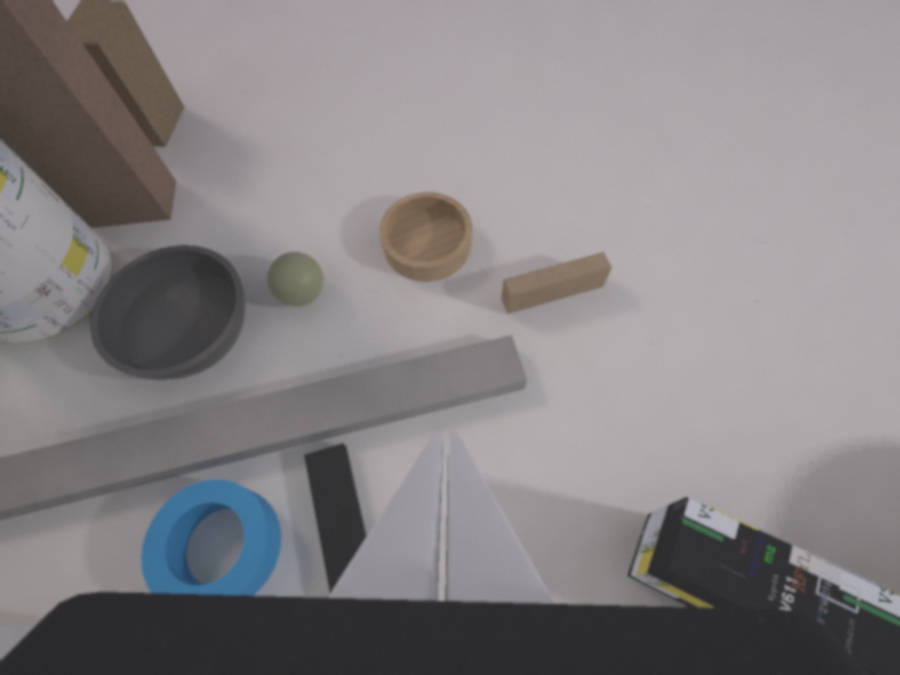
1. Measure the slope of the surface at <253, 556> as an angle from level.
1 deg.
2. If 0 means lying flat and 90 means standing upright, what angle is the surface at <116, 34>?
89 deg.
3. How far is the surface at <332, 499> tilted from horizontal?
0 deg.
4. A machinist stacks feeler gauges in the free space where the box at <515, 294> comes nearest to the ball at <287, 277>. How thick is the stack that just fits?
93 mm.
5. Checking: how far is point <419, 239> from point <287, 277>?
78 mm.
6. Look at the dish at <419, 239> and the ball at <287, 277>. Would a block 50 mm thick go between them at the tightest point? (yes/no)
No.
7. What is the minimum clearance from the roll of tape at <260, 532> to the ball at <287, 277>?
91 mm.
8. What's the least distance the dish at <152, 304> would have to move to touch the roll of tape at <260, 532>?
55 mm.
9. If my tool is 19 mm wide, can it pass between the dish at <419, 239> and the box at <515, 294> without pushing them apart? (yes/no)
Yes.
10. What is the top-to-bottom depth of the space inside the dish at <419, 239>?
12 mm.
